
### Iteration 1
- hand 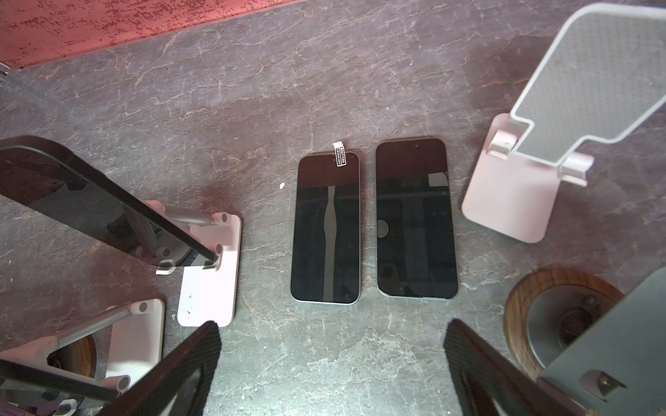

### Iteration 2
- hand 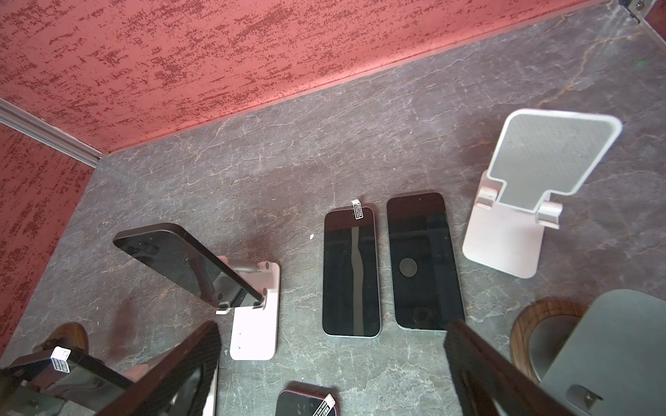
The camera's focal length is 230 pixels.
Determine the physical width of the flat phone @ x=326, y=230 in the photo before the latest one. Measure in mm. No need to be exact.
approx. 69 mm
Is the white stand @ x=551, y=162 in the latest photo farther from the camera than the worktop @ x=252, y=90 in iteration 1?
no
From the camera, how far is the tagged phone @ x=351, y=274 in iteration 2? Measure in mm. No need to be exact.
approx. 290 mm
